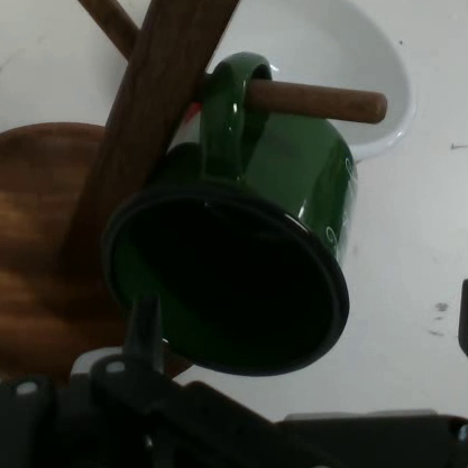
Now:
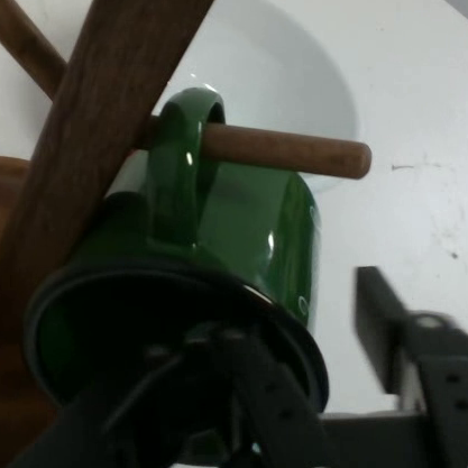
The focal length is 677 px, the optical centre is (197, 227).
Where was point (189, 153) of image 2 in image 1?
[235, 103]
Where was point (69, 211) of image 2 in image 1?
[140, 155]
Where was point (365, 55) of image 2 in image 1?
[430, 41]
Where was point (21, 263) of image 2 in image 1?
[102, 201]
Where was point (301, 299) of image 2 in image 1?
[328, 228]
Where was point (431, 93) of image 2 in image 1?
out of view
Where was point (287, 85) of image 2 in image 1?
[346, 66]
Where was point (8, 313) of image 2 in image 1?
[90, 248]
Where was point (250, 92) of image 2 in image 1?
[311, 73]
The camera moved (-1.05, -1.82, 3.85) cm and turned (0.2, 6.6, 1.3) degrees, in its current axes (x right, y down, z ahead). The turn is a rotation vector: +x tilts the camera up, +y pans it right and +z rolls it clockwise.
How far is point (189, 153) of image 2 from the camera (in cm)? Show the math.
Same point in image 1: (235, 103)
Lens distortion: small
Corrected for the turn = (235, 103) rotated by (-0.2, -6.6, -1.3) degrees = (154, 105)
Disparity in y = 105 - 153 = -48 px
Pixels from centre = 105 - 227 = -122 px
Depth = (focal length * move down - pixels from centre * move ahead) / disparity = (677 * (-1.82) - (-122) * 3.85) / (-48) = (-1232.14 - (-469.7)) / (-48) = -762.44 / (-48) = 15.9 cm
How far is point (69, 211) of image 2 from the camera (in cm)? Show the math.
Same point in image 1: (140, 155)
Lens distortion: small
Corrected for the turn = (140, 155) rotated by (-0.2, -6.6, -1.3) degrees = (59, 158)
Disparity in y = 158 - 211 = -53 px
Pixels from centre = 158 - 227 = -69 px
Depth = (focal length * move down - pixels from centre * move ahead) / disparity = (677 * (-1.82) - (-69) * 3.85) / (-53) = (-1232.14 - (-265.65)) / (-53) = -966.49 / (-53) = 18.2 cm
